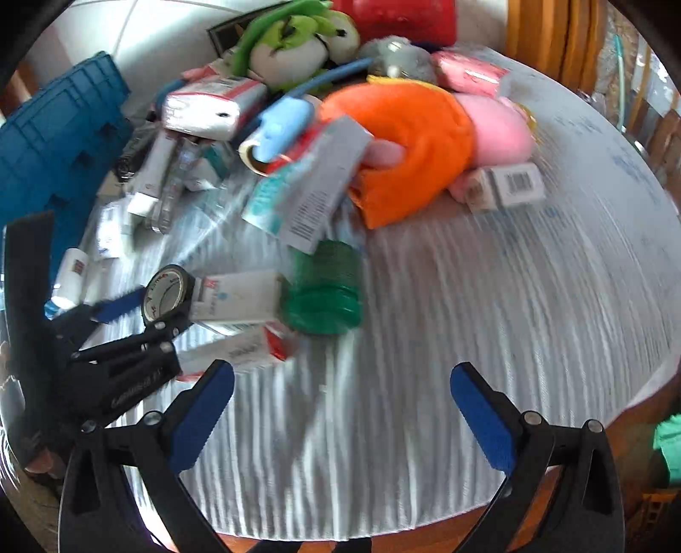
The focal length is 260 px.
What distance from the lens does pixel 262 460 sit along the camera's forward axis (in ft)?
0.421

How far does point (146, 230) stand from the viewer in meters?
0.241

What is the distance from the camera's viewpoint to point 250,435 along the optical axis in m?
0.136

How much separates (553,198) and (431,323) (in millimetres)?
180

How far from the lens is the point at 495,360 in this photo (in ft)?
0.435

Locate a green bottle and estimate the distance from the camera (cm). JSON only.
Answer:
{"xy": [326, 289], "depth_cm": 13.4}

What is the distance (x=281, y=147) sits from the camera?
14.7 centimetres

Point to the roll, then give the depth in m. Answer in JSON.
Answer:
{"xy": [168, 294], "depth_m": 0.176}

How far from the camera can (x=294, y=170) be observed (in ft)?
0.383

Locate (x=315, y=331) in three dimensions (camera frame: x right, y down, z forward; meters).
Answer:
(-0.014, 0.025, 0.148)

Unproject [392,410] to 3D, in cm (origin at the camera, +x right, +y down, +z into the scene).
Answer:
(2.9, 6.8, 13.2)

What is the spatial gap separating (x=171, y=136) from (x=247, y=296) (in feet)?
0.770

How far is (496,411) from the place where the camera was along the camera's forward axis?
0.227 feet

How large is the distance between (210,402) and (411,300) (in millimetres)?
125

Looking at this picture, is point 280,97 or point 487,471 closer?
point 487,471

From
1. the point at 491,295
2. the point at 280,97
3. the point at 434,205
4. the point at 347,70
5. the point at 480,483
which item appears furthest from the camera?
the point at 280,97

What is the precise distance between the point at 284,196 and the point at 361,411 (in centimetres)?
11.8

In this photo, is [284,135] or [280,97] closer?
[284,135]

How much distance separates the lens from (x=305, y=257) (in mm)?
141
